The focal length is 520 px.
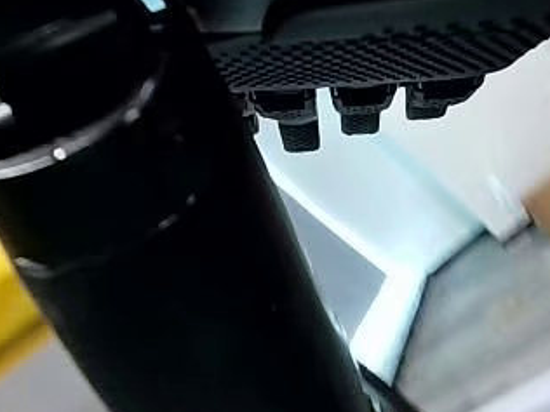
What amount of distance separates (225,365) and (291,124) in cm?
7.5

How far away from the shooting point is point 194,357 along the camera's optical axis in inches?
2.49

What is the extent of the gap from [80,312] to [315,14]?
47mm

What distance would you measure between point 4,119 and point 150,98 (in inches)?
0.64

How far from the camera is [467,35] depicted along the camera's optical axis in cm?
7.8

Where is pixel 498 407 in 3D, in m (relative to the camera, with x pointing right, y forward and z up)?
(0.166, 0.370, -0.150)

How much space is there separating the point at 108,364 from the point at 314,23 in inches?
2.02

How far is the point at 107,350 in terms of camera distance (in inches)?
2.52

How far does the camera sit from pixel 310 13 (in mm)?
70

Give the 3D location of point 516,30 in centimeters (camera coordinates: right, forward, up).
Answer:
(3.4, 7.6, 2.5)

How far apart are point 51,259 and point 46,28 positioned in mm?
24

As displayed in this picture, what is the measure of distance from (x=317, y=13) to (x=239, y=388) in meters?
0.049

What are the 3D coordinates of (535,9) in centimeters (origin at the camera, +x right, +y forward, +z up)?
(3.4, 7.1, 2.5)

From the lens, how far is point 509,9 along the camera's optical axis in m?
0.071

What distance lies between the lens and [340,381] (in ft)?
0.249

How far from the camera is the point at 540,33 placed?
7.7cm

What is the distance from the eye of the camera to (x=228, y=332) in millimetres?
63

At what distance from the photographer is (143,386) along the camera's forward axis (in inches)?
2.59
